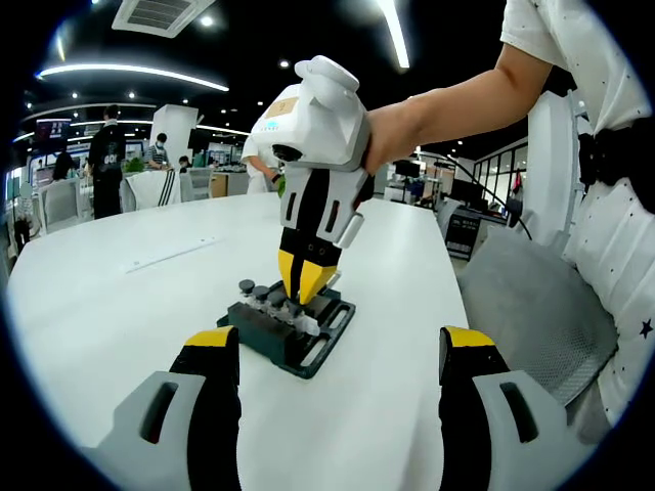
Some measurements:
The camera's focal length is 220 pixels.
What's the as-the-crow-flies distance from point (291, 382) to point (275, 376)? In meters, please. Close to 0.017 m.
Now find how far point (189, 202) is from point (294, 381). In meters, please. Around 1.121 m.
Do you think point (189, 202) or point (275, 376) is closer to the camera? Should be point (275, 376).
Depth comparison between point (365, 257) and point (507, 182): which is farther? Point (507, 182) is the more distant one.
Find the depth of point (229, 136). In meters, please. Depth: 5.484 m.
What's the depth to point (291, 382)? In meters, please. The depth is 0.175 m.
